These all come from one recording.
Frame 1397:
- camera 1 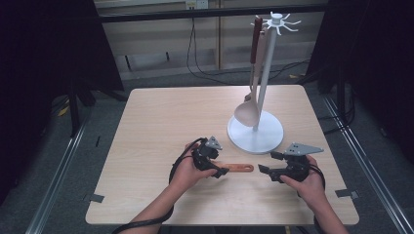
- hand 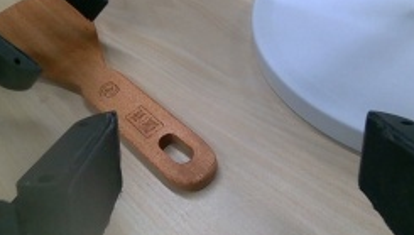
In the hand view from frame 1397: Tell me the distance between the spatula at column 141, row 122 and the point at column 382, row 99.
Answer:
0.114m
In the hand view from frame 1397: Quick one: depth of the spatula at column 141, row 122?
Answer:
0.183m
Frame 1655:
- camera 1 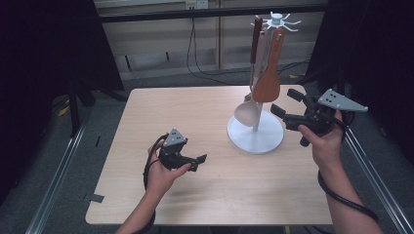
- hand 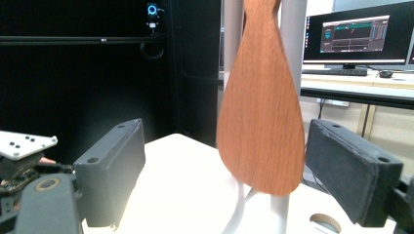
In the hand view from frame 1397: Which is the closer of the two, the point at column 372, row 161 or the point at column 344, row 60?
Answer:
the point at column 372, row 161
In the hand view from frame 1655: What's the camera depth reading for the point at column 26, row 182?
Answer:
0.280m
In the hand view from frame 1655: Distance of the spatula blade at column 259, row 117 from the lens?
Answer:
0.152m
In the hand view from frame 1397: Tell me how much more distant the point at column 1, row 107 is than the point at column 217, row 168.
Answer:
0.050m
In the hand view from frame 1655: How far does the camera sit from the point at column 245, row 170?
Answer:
0.171m
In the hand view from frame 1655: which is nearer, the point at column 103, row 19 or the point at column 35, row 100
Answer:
the point at column 35, row 100
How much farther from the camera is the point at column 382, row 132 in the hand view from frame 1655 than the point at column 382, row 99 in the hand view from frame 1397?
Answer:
0.995m
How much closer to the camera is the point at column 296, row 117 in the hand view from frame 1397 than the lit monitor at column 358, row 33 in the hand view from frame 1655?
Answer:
1.172m
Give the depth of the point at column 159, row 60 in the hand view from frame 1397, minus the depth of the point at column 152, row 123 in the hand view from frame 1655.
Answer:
-1.462m
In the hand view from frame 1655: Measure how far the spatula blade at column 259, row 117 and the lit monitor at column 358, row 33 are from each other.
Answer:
1.613m
